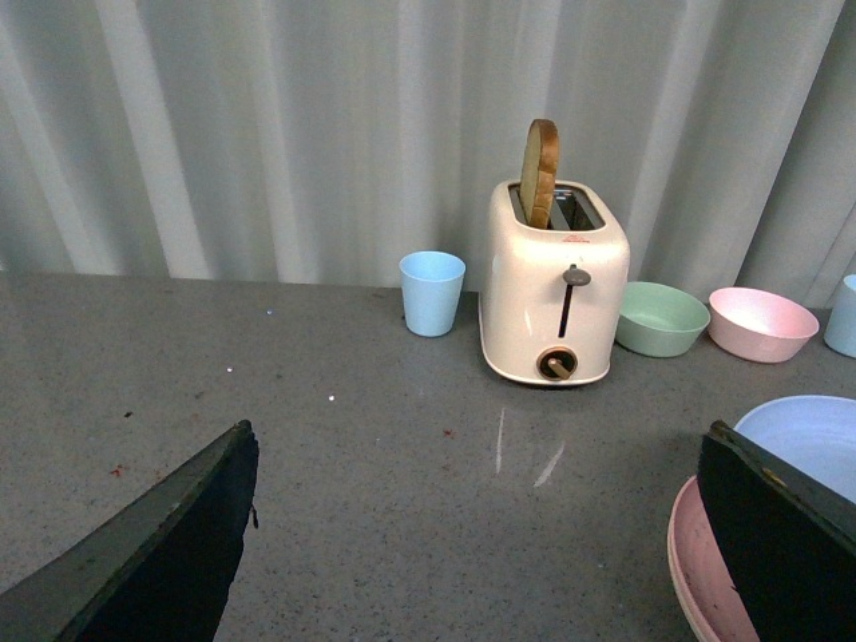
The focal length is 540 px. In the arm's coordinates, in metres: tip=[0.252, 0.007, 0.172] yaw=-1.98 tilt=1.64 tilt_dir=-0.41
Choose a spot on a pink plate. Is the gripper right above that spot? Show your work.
Pink plate: at (720, 622)
Going straight down, the gripper lands: below the image
Error right in the image: about 0.184 m
Error up in the image: about 0.139 m
Image right, in the arm's axes = (cos(yaw), sin(yaw)) = (cos(-1.98), sin(-1.98)) = (-0.398, -0.917)
Image up, in the arm's axes = (-sin(yaw), cos(yaw)) = (0.917, -0.398)
Move = error right * image right + error up * image up = 0.184 * (-0.398, -0.917) + 0.139 * (0.917, -0.398) = (0.054, -0.224) m
New position = tip + move = (0.252, 0.007) + (0.054, -0.224) = (0.306, -0.217) m
Length of the move = sqrt(0.054^2 + (-0.224)^2) = 0.230 m
Lined up (within 0.02 m)? 0.230 >= 0.02, so no
